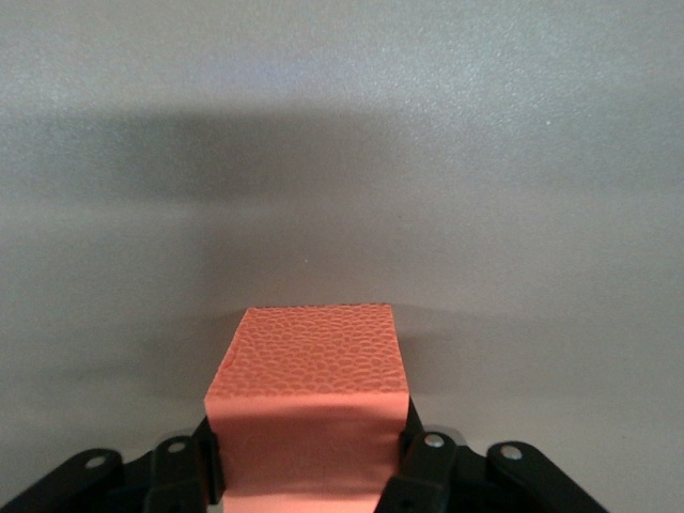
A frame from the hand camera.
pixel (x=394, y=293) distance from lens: 16.5 cm
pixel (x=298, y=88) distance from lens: 14.2 cm
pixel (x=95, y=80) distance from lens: 14.2 cm
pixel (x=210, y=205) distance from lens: 15.5 cm
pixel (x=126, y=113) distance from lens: 14.5 cm
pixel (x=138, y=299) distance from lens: 16.7 cm
